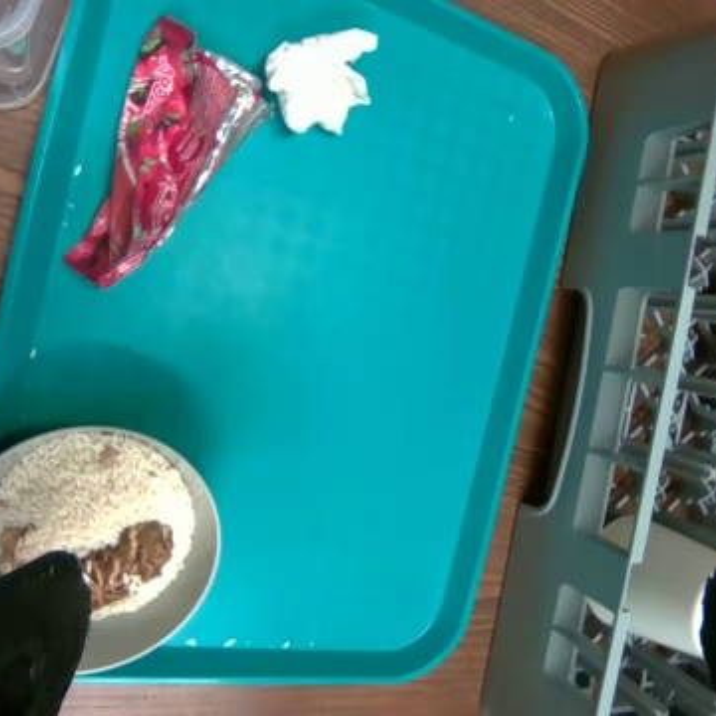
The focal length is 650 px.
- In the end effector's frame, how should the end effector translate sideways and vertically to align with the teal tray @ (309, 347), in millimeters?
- Move 52 millimeters to the left and 88 millimeters down.
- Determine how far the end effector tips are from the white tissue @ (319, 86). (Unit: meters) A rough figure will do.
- My estimate: 0.30 meters.
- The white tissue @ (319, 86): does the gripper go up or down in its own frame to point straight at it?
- Move the gripper up.
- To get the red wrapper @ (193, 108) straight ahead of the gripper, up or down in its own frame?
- Go up.
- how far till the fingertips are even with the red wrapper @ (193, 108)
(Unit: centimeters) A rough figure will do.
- It's 27 centimeters.
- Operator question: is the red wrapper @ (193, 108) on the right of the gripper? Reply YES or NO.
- NO.
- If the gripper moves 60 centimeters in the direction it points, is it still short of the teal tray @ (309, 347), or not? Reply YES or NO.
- NO.
